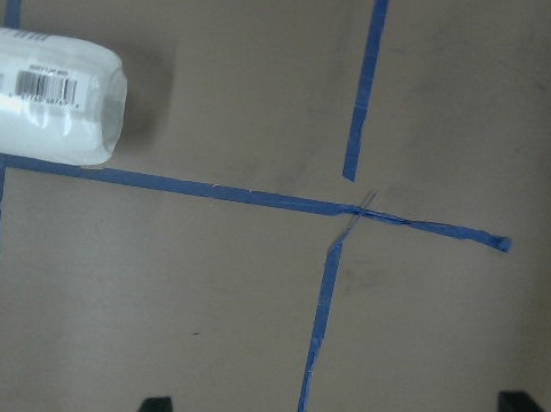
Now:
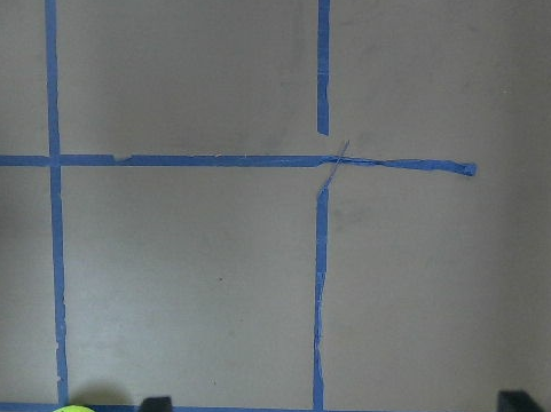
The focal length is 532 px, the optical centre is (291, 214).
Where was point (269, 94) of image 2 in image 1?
[292, 120]
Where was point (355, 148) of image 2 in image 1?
[382, 201]
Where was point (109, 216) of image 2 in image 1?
[63, 241]
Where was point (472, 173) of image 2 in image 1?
[505, 248]
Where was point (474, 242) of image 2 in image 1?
[493, 324]
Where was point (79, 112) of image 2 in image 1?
hidden
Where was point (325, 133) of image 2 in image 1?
[351, 178]
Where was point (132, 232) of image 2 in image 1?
[91, 264]
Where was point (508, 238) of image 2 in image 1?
[528, 324]
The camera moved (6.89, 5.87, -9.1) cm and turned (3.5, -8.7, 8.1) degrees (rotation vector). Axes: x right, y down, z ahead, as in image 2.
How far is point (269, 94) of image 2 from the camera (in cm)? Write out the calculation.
Same point in image 1: (292, 120)
Lens distortion: small
With the camera's turn undone = (292, 120) rotated by (-3.5, 8.7, -8.1) degrees = (362, 147)
Parallax in x = 362 - 269 = 93 px
Pixels from centre = 362 - 291 = 71 px
Depth = (focal length * move right - pixels from centre * move ahead) / parallax = (532 * 6.89 - 71 * (-9.1)) / 93 = (3665.48 - (-646.1)) / 93 = 4311.58 / 93 = 46.4 cm
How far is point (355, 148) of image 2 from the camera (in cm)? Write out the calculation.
Same point in image 1: (382, 201)
Lens distortion: small
With the camera's turn undone = (382, 201) rotated by (-3.5, 8.7, -8.1) degrees = (467, 215)
Parallax in x = 467 - 355 = 112 px
Pixels from centre = 467 - 291 = 176 px
Depth = (focal length * move right - pixels from centre * move ahead) / parallax = (532 * 6.89 - 176 * (-9.1)) / 112 = (3665.48 - (-1601.6)) / 112 = 5267.08 / 112 = 47.0 cm
